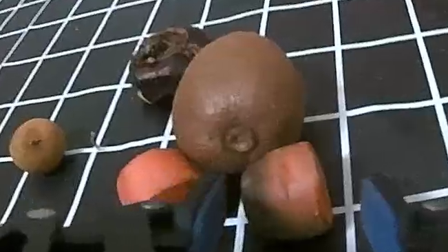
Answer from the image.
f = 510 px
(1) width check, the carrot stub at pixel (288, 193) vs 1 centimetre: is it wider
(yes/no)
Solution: Yes.
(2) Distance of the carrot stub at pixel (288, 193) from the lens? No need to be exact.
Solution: 15 centimetres.
